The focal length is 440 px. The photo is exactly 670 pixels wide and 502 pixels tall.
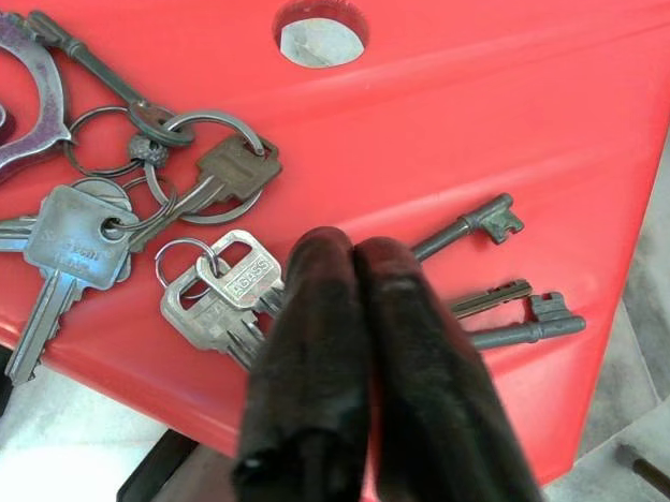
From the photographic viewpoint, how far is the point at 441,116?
14.8 centimetres

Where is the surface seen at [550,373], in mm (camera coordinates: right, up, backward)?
(67, -38, -134)

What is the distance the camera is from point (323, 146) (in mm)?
139

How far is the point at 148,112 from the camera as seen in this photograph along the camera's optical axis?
4.98 inches

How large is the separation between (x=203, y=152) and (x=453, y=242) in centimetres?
8.3

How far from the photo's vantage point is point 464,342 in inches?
2.56

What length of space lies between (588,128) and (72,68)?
0.175 meters

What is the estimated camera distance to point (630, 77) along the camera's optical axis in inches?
6.48

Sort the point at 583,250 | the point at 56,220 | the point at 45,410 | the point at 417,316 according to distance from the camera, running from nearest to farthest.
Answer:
the point at 417,316 < the point at 56,220 < the point at 583,250 < the point at 45,410

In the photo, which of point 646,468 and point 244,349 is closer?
point 244,349

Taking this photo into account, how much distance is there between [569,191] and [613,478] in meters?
0.628

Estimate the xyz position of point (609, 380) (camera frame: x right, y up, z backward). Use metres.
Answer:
(0.394, -0.186, -0.623)

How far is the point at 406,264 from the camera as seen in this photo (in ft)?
0.271

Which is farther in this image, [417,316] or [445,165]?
[445,165]

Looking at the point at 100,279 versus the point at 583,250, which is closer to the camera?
the point at 100,279

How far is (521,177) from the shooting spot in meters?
0.147

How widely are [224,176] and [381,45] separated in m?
0.074

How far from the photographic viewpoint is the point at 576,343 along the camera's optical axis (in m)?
0.137

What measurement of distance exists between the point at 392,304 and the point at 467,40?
5.12 inches

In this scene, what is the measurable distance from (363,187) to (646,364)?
2.281 feet

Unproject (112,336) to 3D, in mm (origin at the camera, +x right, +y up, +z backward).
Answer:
(-61, -23, -119)

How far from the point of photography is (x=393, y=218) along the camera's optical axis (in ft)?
0.449

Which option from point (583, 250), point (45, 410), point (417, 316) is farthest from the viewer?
point (45, 410)
